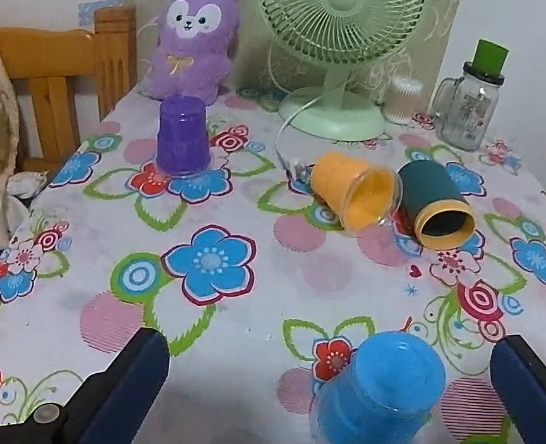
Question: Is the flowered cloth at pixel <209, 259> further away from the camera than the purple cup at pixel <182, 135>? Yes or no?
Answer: no

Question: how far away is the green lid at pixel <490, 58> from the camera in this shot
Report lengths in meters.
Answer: 0.499 m

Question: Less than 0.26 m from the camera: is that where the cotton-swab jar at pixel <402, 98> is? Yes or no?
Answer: no

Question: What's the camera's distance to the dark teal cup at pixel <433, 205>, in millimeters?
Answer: 363 mm

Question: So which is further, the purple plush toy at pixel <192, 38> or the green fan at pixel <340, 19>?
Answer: the purple plush toy

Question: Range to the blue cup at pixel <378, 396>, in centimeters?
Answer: 17.7 cm

